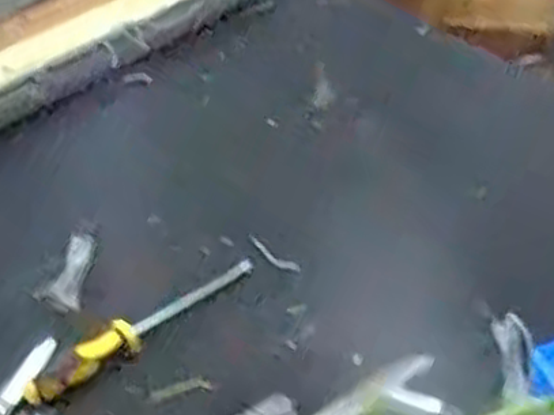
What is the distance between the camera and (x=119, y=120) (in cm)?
129.8

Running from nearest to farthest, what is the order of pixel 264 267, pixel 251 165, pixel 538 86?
pixel 264 267 < pixel 538 86 < pixel 251 165

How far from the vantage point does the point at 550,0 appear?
6.541 ft

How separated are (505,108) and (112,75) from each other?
0.538 metres

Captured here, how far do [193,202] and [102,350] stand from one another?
52.7 cm

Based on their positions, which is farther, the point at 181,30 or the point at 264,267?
the point at 181,30

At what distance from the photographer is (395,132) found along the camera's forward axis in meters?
1.299

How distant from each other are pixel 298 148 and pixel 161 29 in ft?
0.910

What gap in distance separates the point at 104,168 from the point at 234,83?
0.233m

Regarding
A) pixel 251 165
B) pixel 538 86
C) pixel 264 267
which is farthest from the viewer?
pixel 251 165

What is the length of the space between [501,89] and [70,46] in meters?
0.595

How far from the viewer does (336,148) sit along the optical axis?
1312 millimetres

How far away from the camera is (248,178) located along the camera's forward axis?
1.351 meters

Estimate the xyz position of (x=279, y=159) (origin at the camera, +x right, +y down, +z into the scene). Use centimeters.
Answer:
(0.4, -6.8, 133.4)

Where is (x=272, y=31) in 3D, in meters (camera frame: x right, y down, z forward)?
(-0.006, -0.273, 1.454)

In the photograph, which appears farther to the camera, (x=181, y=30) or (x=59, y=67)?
(x=181, y=30)

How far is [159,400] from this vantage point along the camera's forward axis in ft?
2.602

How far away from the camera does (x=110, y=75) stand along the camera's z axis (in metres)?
1.294

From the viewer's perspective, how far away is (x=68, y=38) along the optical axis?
1.310 metres

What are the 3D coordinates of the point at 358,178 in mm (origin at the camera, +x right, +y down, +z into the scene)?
(116, -40, 1326)

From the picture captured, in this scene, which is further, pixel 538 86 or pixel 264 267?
pixel 538 86

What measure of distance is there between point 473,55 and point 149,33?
46.9 centimetres

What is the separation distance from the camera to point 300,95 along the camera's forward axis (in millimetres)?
1313
